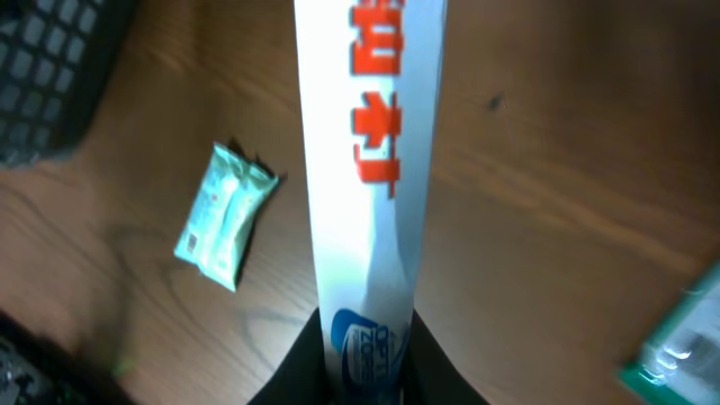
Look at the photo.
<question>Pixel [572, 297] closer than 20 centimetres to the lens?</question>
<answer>No</answer>
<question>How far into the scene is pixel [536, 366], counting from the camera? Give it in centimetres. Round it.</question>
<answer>About 32 centimetres</answer>
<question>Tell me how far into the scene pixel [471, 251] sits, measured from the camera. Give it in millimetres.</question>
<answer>About 336 millimetres</answer>
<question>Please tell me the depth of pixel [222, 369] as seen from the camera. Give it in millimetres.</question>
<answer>About 394 millimetres</answer>
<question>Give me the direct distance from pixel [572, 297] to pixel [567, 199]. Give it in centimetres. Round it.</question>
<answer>About 8 centimetres</answer>
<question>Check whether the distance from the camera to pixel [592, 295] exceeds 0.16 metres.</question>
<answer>Yes</answer>
